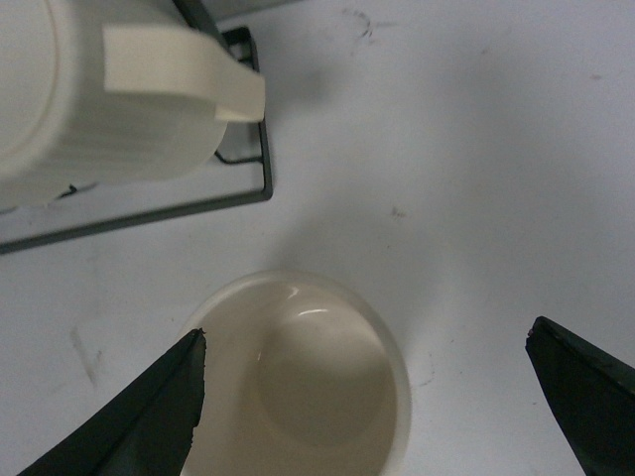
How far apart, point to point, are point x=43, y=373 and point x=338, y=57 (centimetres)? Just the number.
28.4

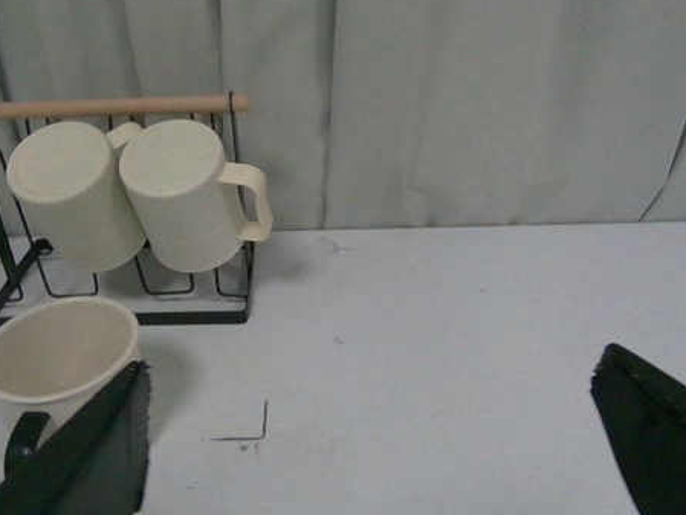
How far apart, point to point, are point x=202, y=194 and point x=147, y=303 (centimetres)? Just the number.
15.4

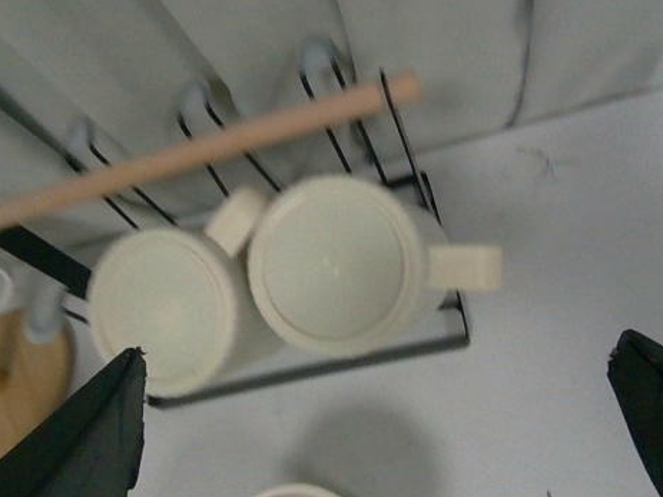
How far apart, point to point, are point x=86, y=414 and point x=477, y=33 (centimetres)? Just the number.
27.9

